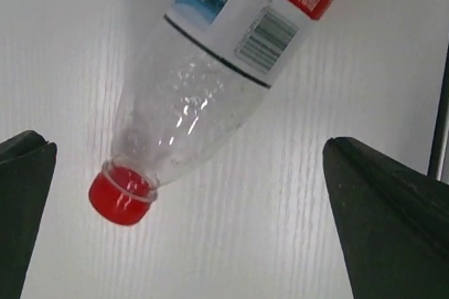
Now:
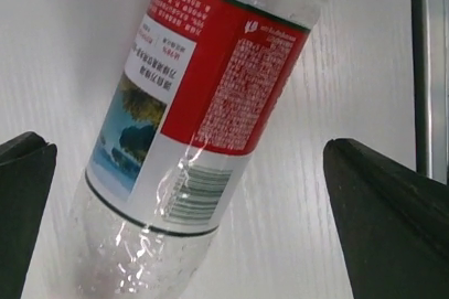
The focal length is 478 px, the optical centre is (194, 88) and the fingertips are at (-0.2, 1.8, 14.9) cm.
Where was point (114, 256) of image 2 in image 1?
[176, 92]
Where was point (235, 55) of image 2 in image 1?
out of view
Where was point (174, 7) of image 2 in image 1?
out of view
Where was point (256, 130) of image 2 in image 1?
out of view
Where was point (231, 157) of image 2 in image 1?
[302, 13]
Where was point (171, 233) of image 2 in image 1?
[237, 70]
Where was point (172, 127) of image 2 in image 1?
out of view
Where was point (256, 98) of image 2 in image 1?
out of view
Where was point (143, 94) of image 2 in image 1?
out of view
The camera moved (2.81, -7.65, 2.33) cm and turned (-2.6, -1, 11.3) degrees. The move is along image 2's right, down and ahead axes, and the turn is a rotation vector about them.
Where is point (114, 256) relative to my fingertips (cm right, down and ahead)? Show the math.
In image 1: (176, 92)
Lens distortion: small
With the camera's turn undone = (176, 92) rotated by (2.6, 1, -11.3) degrees = (183, 73)
Disparity in y = 73 - 256 = -183 px
Pixels from centre = 73 - 88 = -15 px
Depth = (focal length * move down - pixels from centre * move ahead) / disparity = (478 * (-7.65) - (-15) * 2.33) / (-183) = (-3656.7 - (-34.95)) / (-183) = -3621.75 / (-183) = 19.8 cm
Right of the camera = (x - centre x) * depth / focal length = (114 - 194) * 19.8 / 478 = -3.3 cm
Down from the camera = (y - centre y) * depth / focal length = (256 - 88) * 19.8 / 478 = 7.0 cm
Offset = (right, down, depth) - fingertips = (-3.3, 7.0, 19.8) - (-0.2, 1.8, 14.9) = (-3.1, 5.2, 4.9) cm
Is that point where the fingertips would close? no
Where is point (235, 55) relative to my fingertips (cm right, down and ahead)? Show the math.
In image 1: out of view, so can't triangulate
Depth by eye ~ 16.5 cm
Right of the camera = (x - centre x) * depth / focal length = (235 - 194) * 16.5 / 478 = 1.4 cm
Down from the camera = (y - centre y) * depth / focal length = (55 - 88) * 16.5 / 478 = -1.1 cm
Offset = (right, down, depth) - fingertips = (1.4, -1.1, 16.5) - (-0.2, 1.8, 14.9) = (1.6, -2.9, 1.6) cm
Is that point where the fingertips would close? no
